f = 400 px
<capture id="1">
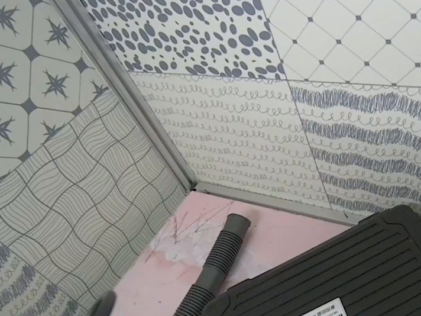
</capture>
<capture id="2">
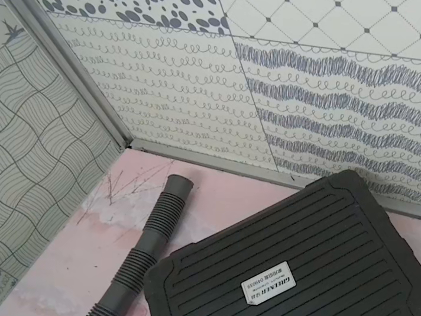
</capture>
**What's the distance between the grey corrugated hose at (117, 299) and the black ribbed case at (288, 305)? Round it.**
about 29 centimetres

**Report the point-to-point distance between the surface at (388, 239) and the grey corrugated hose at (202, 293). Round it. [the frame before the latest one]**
about 33 centimetres

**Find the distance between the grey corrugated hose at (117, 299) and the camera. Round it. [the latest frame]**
about 67 centimetres

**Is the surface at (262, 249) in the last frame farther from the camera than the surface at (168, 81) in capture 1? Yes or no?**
no

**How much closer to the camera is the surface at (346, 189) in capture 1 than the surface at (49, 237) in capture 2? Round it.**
24 centimetres

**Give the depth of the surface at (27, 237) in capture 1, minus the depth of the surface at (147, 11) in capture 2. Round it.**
12 centimetres

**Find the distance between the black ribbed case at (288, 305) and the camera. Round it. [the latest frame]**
about 51 centimetres

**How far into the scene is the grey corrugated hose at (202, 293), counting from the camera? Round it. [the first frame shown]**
about 69 centimetres

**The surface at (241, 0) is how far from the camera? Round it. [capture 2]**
about 56 centimetres

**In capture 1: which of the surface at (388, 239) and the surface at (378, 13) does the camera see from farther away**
the surface at (388, 239)

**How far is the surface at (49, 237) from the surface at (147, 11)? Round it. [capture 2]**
about 49 centimetres

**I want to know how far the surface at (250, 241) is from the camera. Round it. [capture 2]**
about 60 centimetres

